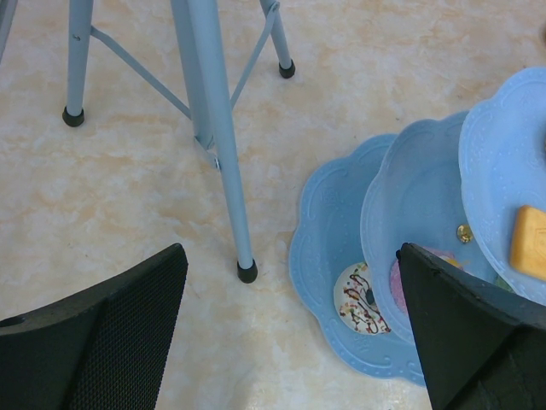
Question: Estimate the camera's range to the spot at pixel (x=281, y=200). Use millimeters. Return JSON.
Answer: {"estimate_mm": 399}

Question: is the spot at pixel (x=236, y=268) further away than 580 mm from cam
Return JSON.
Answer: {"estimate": false}

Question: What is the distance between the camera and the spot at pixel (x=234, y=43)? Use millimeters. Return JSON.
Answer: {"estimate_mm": 457}

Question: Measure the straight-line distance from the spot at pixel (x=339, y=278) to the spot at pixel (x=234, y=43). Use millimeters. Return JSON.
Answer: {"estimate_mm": 310}

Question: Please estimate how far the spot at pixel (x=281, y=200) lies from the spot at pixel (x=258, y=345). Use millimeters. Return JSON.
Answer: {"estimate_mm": 148}

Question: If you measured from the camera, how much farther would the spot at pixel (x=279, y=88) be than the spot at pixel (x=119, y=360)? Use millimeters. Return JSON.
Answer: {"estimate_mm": 349}

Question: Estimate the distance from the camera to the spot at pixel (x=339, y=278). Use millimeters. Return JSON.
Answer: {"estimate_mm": 363}

